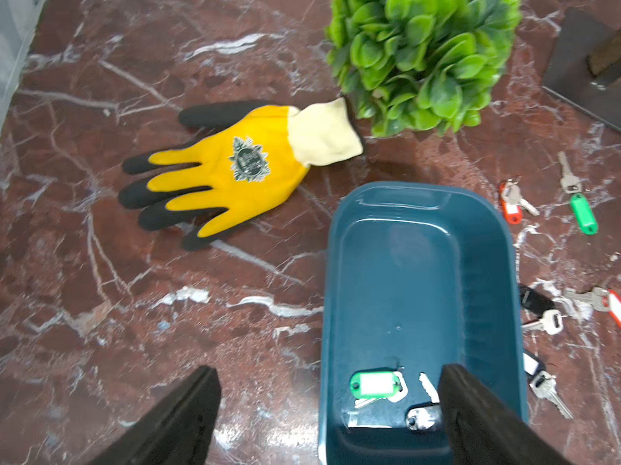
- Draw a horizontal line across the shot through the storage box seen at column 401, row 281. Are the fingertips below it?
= yes
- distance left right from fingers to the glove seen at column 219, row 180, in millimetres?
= 108 to the left
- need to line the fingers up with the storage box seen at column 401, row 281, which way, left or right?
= right
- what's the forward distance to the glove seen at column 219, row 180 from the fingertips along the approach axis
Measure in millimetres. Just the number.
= 192
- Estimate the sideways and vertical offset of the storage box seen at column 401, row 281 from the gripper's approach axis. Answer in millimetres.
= 78 to the right, 84 down
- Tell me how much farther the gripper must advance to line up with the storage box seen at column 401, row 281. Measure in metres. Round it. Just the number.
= 0.16
